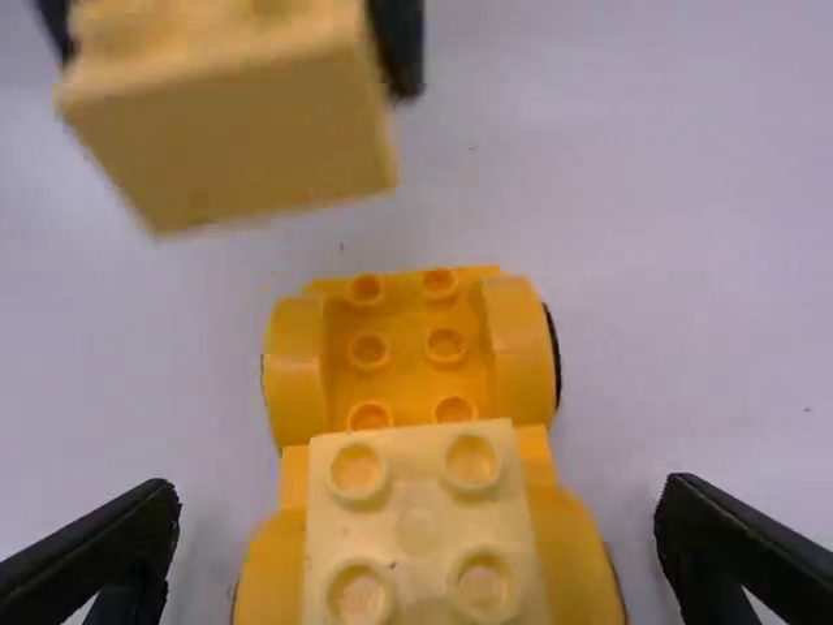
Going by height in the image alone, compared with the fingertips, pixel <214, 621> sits lower.
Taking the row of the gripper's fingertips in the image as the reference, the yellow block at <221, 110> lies above it.
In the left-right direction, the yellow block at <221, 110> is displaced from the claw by 21mm to the left.
